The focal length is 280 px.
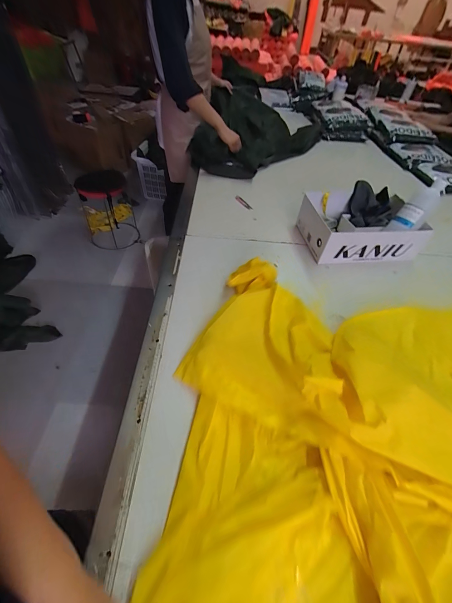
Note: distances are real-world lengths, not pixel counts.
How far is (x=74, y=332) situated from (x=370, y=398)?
1.73 m

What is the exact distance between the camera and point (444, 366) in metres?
0.66

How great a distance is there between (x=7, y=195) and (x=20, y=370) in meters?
1.46

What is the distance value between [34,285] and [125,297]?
0.56 meters

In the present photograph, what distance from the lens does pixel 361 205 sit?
39.87 inches

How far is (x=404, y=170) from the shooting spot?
5.272 feet

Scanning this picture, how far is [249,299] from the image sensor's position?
66.0cm

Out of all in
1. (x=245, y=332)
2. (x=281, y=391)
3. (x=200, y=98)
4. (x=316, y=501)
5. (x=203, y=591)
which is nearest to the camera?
(x=203, y=591)

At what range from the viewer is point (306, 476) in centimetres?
46.2

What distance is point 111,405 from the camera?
1.41 m

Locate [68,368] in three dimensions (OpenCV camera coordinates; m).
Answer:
(-0.852, 0.363, 1.506)

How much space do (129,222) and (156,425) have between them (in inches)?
87.67

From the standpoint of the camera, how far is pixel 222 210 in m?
1.11

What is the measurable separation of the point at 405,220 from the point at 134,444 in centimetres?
98.5

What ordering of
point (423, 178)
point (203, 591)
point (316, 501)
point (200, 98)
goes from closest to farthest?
point (203, 591) → point (316, 501) → point (200, 98) → point (423, 178)

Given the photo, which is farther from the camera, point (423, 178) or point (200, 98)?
point (423, 178)

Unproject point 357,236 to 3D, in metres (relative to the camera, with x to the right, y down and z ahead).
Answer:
(0.397, -0.197, 0.840)

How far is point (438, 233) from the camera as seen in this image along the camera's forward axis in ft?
3.79

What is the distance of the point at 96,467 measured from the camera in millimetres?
1256

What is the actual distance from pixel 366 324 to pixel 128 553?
0.63m

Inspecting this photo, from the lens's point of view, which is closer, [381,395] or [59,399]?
[381,395]

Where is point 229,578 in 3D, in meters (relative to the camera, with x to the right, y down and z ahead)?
(0.004, 0.364, 0.365)
